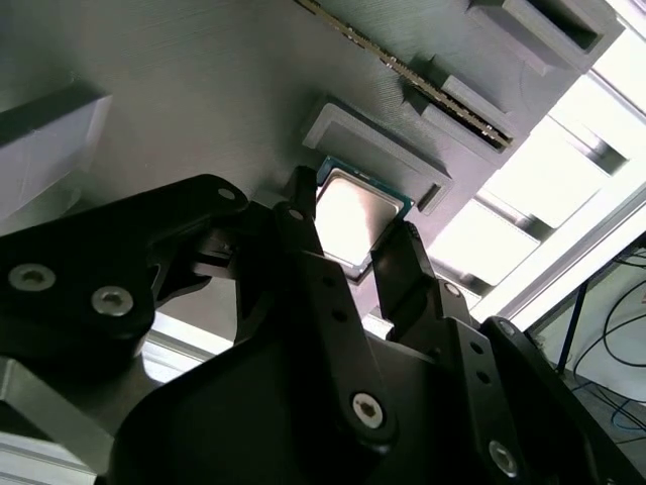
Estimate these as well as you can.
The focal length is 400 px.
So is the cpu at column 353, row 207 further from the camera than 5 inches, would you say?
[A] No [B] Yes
[B] Yes
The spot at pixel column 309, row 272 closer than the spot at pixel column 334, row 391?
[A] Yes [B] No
[B] No
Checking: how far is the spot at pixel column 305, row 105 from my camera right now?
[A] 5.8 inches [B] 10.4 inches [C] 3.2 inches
[A] 5.8 inches
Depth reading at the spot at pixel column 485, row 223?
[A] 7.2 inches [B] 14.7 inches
[A] 7.2 inches
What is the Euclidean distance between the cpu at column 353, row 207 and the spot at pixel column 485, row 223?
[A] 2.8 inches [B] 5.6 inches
[A] 2.8 inches
